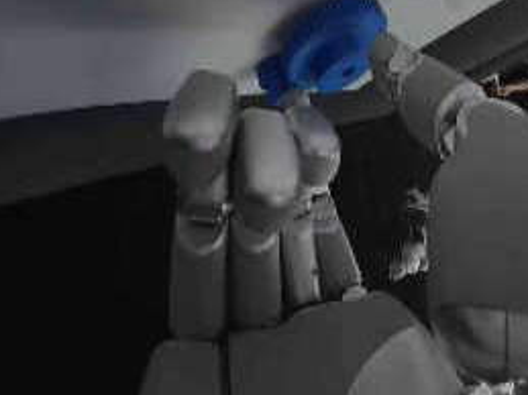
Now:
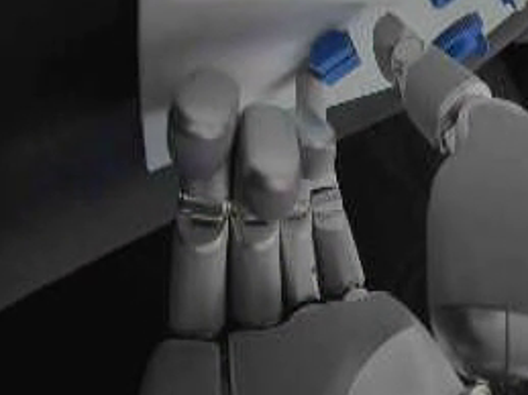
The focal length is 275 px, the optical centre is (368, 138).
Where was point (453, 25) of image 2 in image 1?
[321, 1]
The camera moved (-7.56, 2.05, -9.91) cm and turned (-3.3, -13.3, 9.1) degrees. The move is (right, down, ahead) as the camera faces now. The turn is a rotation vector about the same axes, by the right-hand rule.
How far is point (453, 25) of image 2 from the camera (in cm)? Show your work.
Same point in image 1: (321, 1)
Lens distortion: too large to triangulate
Estimated depth ≈ 22.3 cm
